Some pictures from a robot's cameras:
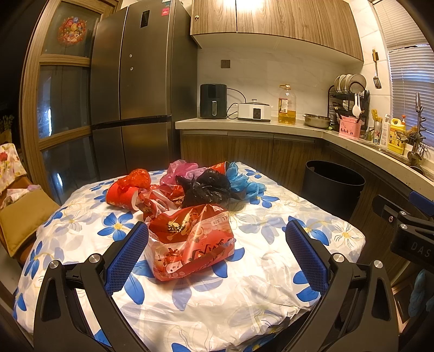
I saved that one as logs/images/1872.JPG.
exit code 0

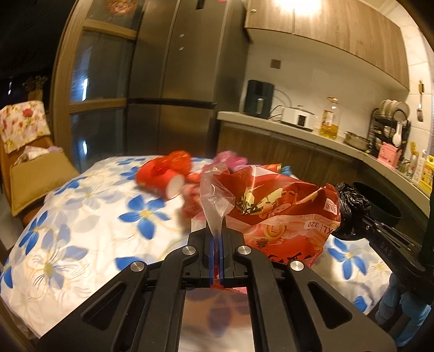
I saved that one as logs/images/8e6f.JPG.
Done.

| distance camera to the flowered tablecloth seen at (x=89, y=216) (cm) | 21 |
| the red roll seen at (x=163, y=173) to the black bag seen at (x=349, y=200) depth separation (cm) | 14 |
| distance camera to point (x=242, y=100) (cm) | 144 |
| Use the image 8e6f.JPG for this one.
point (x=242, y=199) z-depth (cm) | 12 |
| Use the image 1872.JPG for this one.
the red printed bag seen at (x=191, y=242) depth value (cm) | 21 |
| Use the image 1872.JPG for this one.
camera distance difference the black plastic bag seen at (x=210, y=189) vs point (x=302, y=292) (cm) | 12 |
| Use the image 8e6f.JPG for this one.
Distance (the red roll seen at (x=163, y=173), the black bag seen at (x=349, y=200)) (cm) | 33 |
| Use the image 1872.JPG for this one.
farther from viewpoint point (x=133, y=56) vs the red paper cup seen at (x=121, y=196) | point (x=133, y=56) |
